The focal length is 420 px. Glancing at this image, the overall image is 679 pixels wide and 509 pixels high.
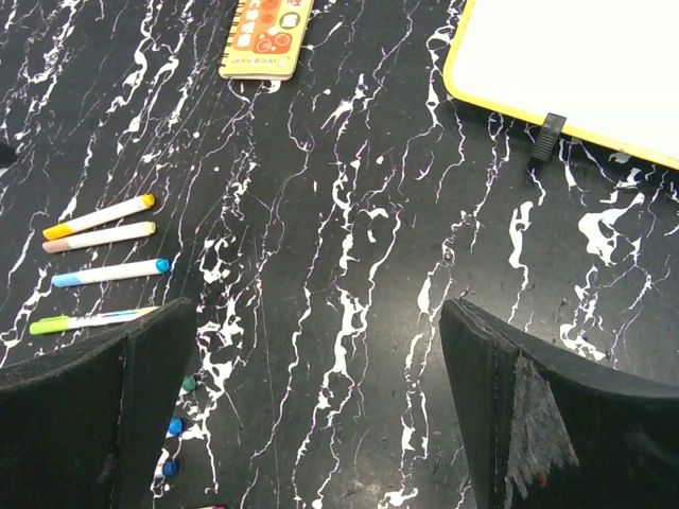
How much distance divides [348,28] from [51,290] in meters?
0.384

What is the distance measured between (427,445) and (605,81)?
271 mm

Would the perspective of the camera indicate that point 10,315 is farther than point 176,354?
Yes

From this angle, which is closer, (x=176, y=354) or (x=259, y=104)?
(x=176, y=354)

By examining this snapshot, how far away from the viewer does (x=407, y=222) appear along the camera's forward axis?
330 mm

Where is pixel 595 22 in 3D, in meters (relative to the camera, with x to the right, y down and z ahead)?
(0.166, -0.153, 0.268)

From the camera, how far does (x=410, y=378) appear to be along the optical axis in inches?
11.76

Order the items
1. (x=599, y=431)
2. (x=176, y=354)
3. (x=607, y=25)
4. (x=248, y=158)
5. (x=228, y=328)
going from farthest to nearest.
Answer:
(x=248, y=158), (x=228, y=328), (x=607, y=25), (x=176, y=354), (x=599, y=431)

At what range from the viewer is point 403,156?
13.67 inches

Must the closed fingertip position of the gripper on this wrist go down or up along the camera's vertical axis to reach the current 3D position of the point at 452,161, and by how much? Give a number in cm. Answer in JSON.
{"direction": "up", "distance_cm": 9.4}

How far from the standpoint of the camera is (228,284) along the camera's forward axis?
1.166 ft

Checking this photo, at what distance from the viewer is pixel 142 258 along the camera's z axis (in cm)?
38.6

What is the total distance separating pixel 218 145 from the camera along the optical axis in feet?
1.309

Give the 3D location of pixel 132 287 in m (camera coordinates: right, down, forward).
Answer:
(-0.190, 0.027, 0.379)

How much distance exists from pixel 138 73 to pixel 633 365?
52.7 cm

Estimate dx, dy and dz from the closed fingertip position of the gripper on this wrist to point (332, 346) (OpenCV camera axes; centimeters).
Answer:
(0.2, 5.0, 17.0)

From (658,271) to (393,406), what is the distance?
0.660 ft

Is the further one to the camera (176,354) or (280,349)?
(280,349)

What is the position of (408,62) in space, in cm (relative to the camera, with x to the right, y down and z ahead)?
(6.1, -17.5, 37.1)

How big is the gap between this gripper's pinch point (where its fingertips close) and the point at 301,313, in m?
0.186

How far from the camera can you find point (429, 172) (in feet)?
1.107

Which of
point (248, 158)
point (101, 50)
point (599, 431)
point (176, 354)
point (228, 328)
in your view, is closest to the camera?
point (599, 431)

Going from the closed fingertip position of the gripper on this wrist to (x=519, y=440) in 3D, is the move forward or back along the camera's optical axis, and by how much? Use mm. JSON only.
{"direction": "back", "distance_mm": 62}

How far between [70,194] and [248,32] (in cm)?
24.8

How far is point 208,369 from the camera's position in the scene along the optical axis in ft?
1.114

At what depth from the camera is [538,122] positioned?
0.966 feet

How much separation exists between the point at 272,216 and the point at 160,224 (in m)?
0.113
